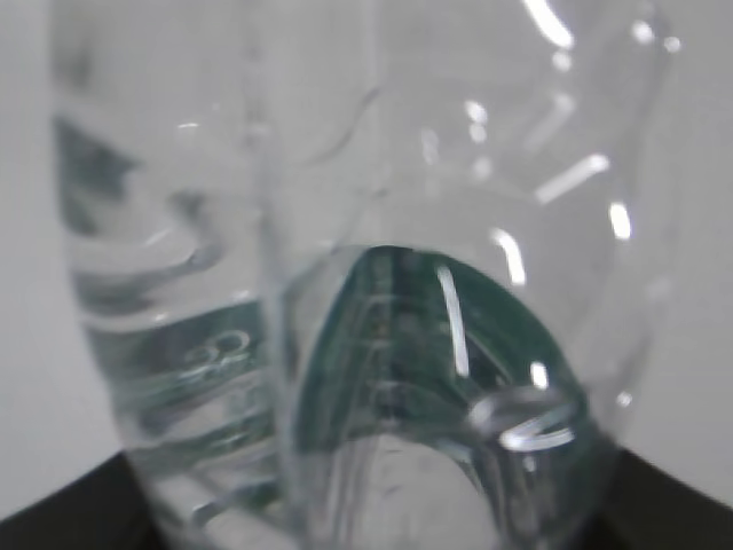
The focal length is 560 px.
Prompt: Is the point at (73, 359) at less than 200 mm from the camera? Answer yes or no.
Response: no

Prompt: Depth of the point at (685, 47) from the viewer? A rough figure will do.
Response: 295 mm

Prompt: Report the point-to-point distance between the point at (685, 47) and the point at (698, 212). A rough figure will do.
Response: 87 mm

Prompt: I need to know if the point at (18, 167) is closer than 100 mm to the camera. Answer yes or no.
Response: no

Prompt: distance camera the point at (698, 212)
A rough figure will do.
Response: 285 mm

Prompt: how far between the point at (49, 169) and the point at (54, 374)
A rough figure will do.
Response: 115 mm

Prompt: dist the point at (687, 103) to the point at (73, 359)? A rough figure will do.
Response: 371 mm

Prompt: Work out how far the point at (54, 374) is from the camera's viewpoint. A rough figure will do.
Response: 322 mm

